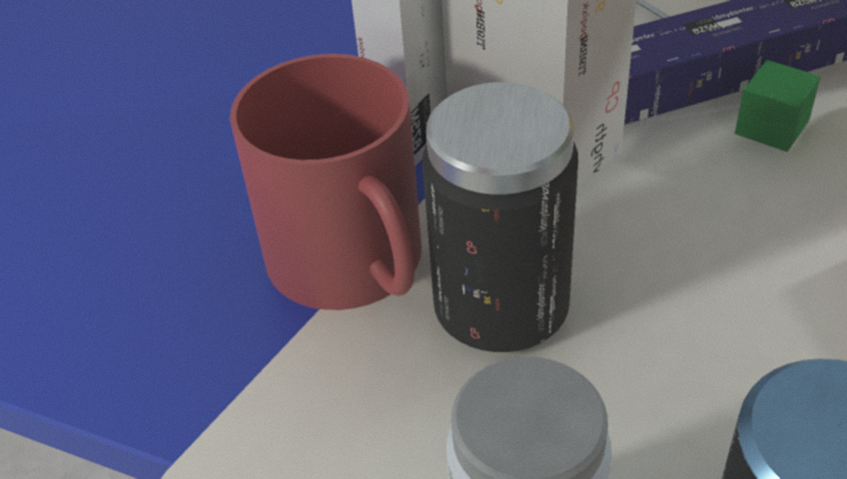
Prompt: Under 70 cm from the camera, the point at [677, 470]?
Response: Yes.

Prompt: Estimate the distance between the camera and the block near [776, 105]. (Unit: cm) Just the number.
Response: 61.7

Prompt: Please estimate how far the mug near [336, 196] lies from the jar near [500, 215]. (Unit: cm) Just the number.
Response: 9.1

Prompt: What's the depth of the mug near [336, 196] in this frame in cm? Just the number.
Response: 50.5

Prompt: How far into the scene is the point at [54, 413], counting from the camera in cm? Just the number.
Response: 52.5

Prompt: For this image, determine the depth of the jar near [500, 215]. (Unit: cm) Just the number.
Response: 45.9

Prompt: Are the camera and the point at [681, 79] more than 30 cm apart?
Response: Yes.

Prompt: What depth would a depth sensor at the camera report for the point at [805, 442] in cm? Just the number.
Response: 35.9

